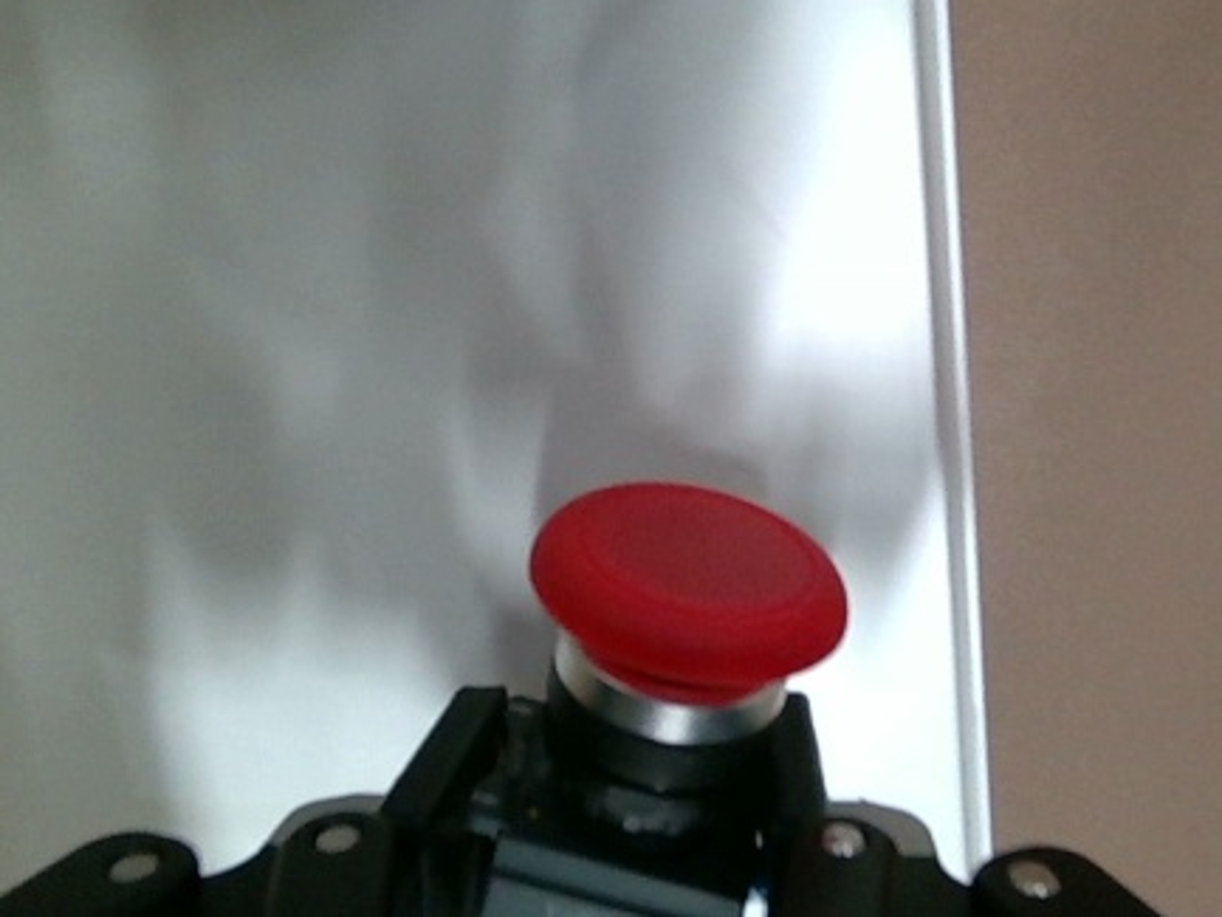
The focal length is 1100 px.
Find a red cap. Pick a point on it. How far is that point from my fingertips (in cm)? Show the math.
Where the fingertips would meet: pixel (635, 757), depth ≈ 16.4 cm
Red cap: pixel (690, 593), depth ≈ 12.8 cm
Ahead = object depth - fingertip depth = 12.8 - 16.4 = -3.6 cm
Right of the fingertips ≈ 0.9 cm
Down from the fingertips ≈ -3.2 cm
Distance = sqrt(ahead^2 + right^2 + down^2) = sqrt((-3.6)^2 + 0.9^2 + (-3.2)^2) = 4.9 cm
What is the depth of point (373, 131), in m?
0.17
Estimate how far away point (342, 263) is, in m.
0.17
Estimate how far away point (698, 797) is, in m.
0.13
